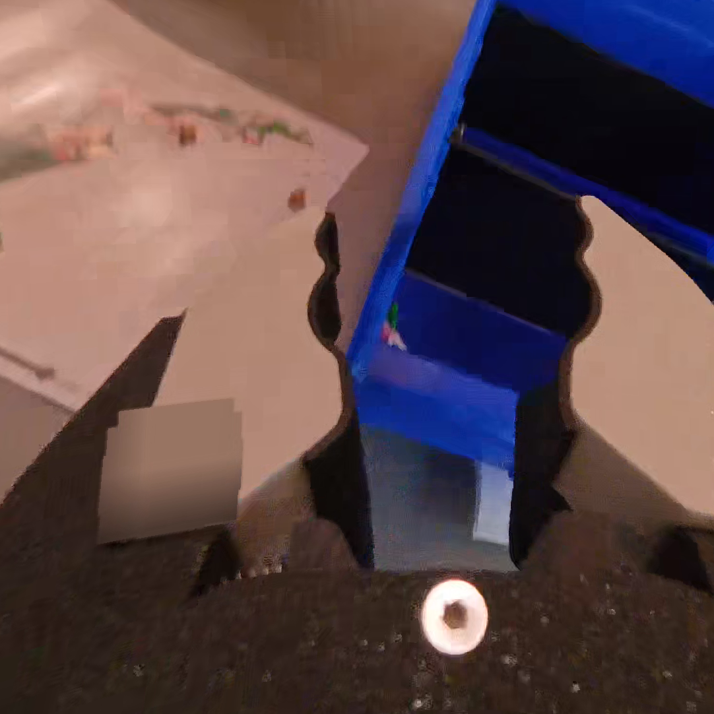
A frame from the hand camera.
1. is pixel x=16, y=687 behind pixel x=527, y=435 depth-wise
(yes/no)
No.
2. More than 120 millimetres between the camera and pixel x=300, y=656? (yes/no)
No.
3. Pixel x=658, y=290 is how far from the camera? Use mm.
Roughly 87 millimetres from the viewpoint.
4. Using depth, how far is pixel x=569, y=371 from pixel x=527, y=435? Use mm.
Roughly 89 millimetres in a straight line.
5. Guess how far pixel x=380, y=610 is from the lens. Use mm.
Its depth is about 56 millimetres.
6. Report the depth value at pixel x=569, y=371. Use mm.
77 millimetres or so.
